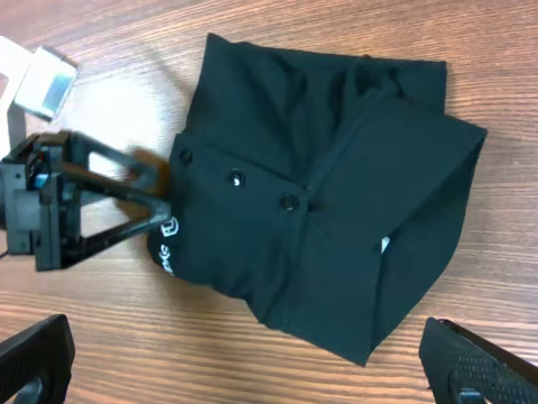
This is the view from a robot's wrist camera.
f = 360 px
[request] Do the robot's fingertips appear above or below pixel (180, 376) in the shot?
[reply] above
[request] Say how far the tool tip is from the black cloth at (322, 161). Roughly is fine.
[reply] 18 cm
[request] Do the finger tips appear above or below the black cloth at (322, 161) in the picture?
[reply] below
